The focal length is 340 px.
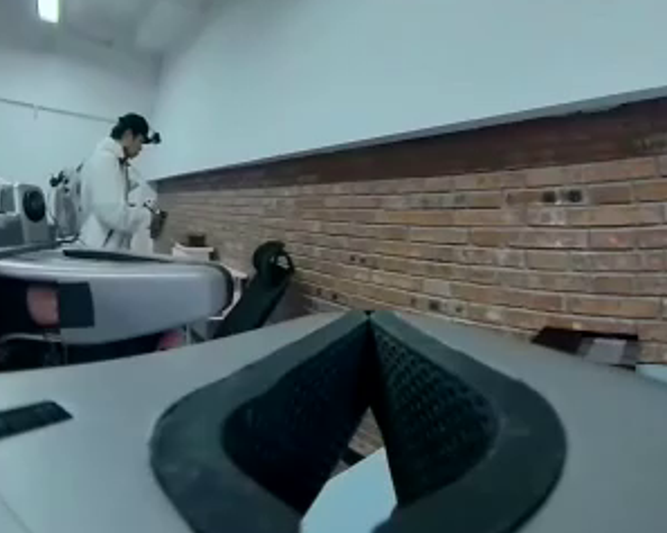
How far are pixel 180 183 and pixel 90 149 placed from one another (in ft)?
5.210

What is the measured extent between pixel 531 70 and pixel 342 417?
93.0 cm

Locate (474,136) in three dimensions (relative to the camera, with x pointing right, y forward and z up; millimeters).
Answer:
(459, 974, 399)

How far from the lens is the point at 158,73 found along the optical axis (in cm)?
383.6

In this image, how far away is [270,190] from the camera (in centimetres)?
192.7

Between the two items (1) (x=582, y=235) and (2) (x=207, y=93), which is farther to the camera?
(2) (x=207, y=93)

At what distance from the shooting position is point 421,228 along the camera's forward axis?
1.181m

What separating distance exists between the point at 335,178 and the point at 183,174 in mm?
1911

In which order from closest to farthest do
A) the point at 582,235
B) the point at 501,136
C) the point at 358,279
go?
the point at 582,235, the point at 501,136, the point at 358,279

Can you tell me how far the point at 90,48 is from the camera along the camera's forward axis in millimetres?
3237

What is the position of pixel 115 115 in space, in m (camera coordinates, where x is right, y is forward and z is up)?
(-2.839, 3.681, 1.698)

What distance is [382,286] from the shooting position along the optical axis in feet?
4.418

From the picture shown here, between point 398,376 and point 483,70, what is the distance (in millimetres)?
967

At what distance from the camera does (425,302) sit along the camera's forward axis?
120.7 cm

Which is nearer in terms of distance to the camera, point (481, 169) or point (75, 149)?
point (481, 169)

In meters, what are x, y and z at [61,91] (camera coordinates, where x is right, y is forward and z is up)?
(-3.394, 3.199, 1.812)

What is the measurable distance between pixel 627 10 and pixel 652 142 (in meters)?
0.342

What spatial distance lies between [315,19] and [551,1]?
1132mm

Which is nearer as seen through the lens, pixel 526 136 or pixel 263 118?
pixel 526 136

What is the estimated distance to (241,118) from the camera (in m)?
1.918

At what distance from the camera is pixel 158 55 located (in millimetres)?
3752

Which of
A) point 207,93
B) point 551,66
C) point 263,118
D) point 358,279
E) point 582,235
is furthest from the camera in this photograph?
point 207,93

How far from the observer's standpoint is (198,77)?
8.447 ft
